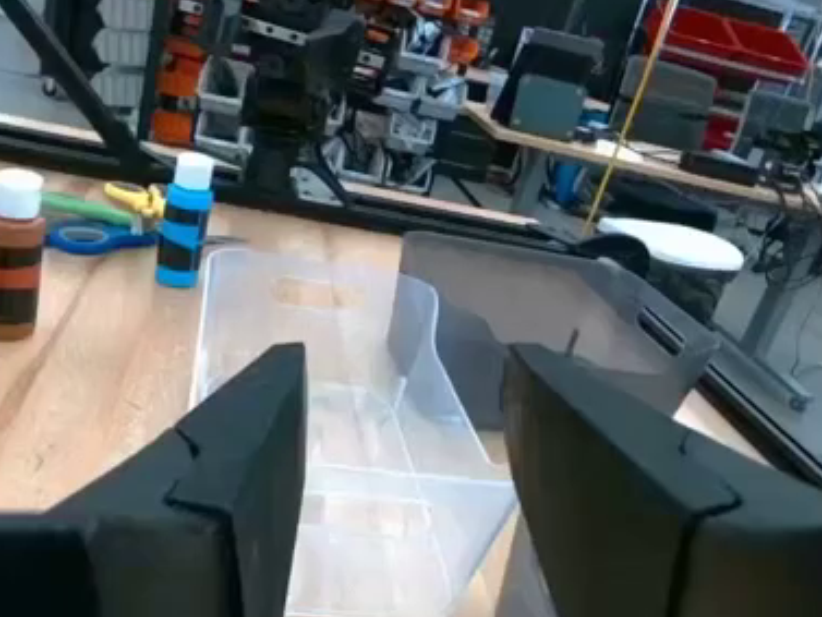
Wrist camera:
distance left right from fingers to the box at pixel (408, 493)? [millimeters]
17mm right
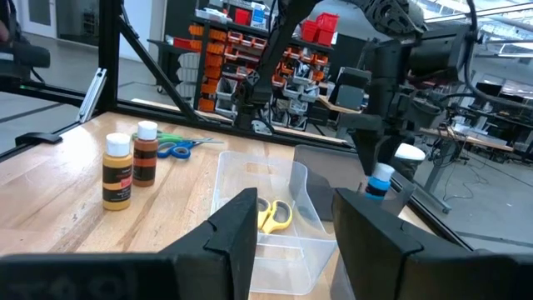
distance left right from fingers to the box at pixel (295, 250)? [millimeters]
15mm right
